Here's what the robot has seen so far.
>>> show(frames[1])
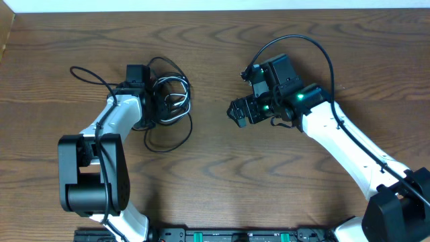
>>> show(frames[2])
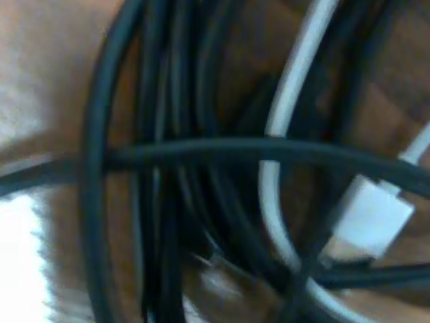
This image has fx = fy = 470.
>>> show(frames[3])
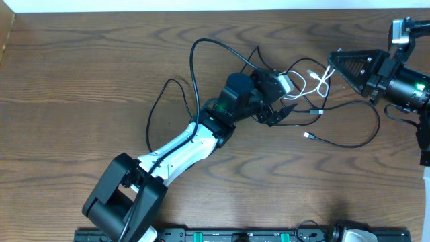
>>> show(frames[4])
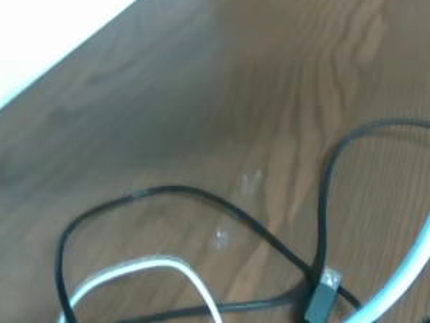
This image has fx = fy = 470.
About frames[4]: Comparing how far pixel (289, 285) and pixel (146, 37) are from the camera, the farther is pixel (146, 37).
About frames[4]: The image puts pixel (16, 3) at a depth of 51 cm.
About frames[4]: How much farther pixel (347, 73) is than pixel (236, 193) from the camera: 11 cm.
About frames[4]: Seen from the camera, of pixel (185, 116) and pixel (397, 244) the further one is pixel (185, 116).
